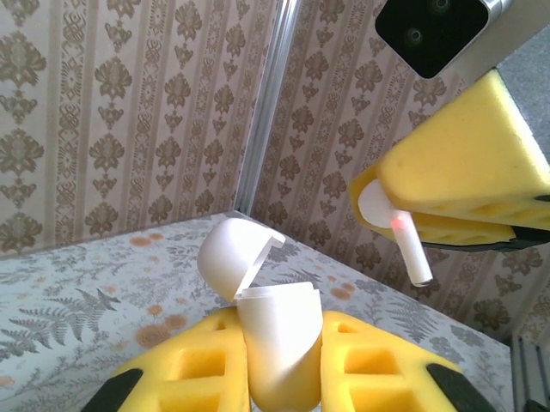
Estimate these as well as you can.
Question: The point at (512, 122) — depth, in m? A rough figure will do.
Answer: Close to 0.08 meters.

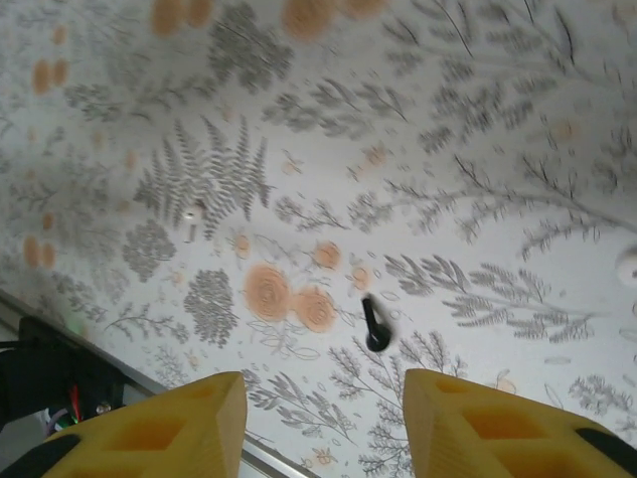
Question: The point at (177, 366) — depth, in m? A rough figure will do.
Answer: Close to 0.34 meters.

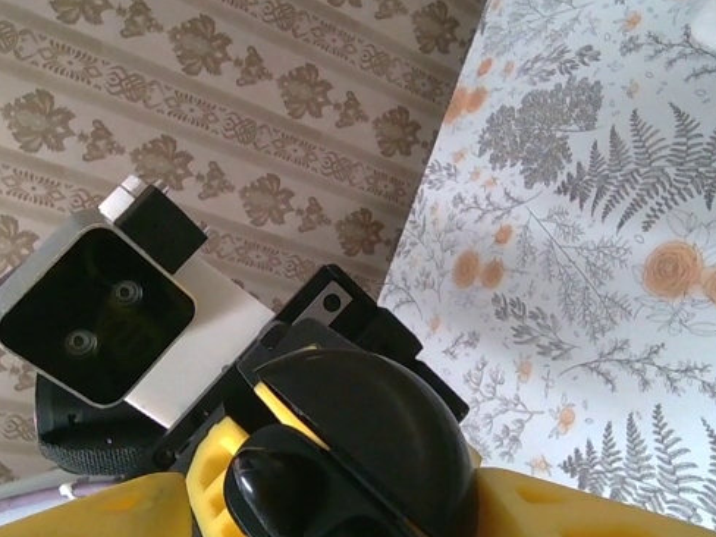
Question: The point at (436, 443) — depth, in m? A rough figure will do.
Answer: Close to 0.09 meters.

